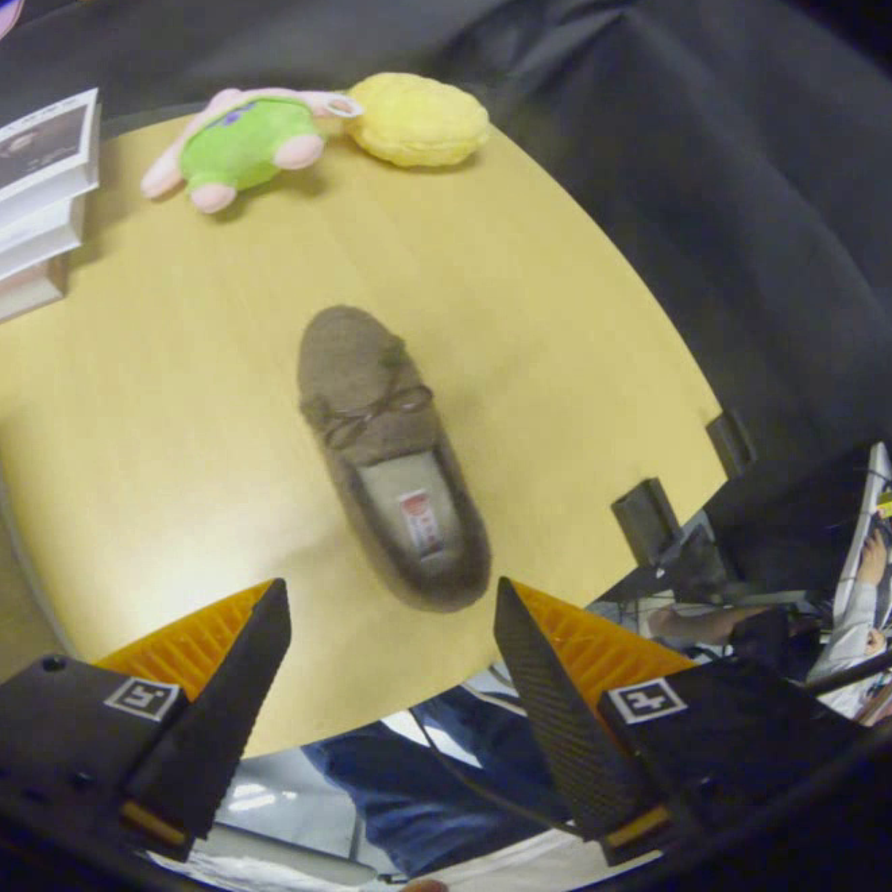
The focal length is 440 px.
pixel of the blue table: not in view
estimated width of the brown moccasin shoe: 7.4 cm
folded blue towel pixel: not in the image
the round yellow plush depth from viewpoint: 35.6 cm
